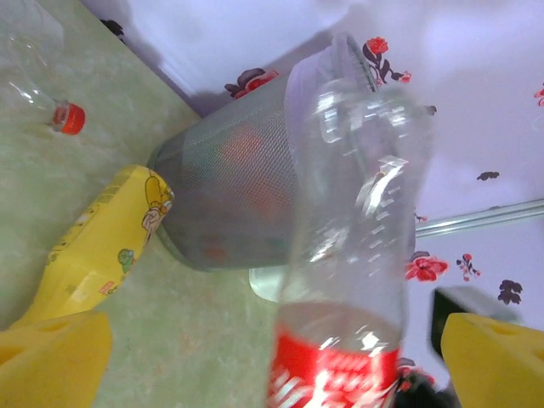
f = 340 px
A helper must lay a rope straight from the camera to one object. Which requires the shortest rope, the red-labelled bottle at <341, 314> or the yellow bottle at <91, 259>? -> The red-labelled bottle
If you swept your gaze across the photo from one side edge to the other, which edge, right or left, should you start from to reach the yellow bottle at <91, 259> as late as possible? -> Right
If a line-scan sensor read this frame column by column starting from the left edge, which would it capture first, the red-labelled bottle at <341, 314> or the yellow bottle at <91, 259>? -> The yellow bottle
